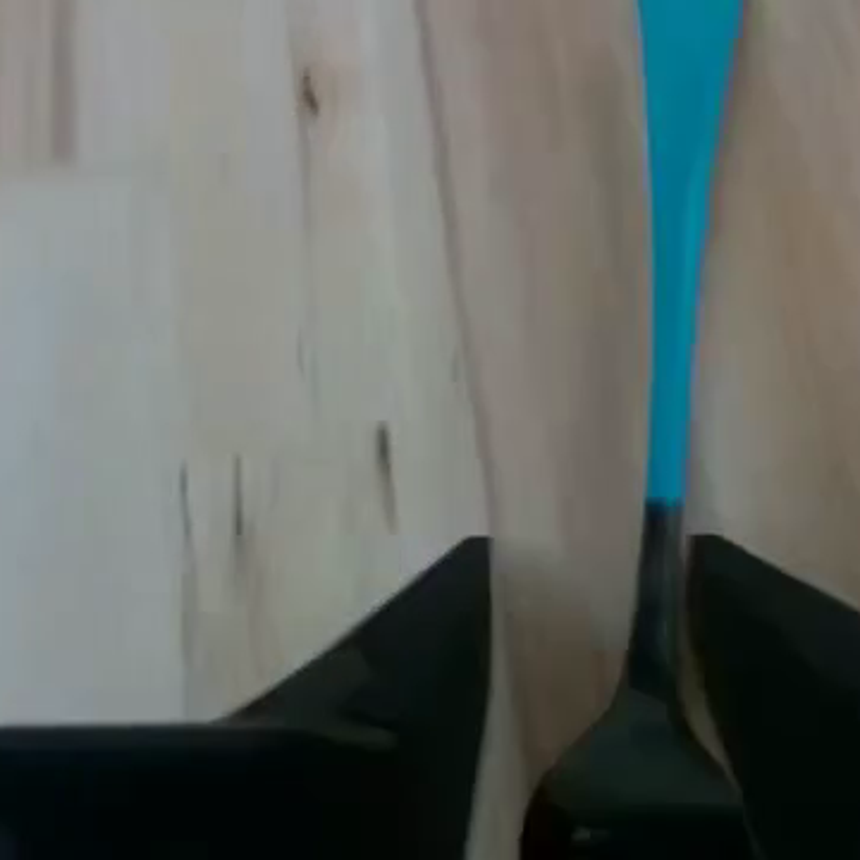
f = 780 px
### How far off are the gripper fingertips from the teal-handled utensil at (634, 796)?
~2.9 cm.

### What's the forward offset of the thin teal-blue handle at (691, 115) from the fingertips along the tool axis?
~3.1 cm.

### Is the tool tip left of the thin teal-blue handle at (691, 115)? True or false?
True.

